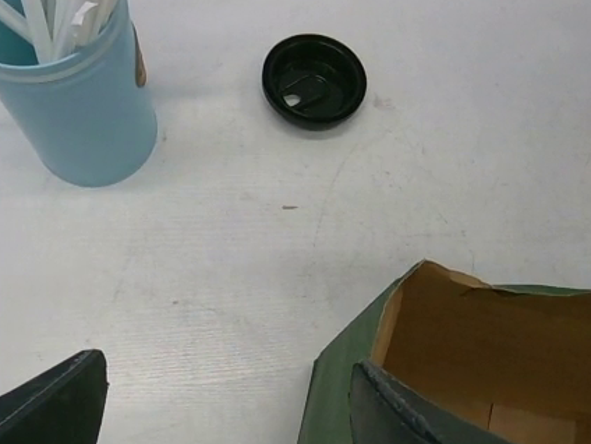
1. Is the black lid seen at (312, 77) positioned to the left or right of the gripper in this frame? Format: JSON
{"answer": "right"}
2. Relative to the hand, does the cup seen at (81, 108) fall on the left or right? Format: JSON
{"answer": "left"}
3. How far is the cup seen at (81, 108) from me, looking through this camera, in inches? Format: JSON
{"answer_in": 14.2}
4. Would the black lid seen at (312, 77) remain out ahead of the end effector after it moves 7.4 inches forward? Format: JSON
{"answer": true}
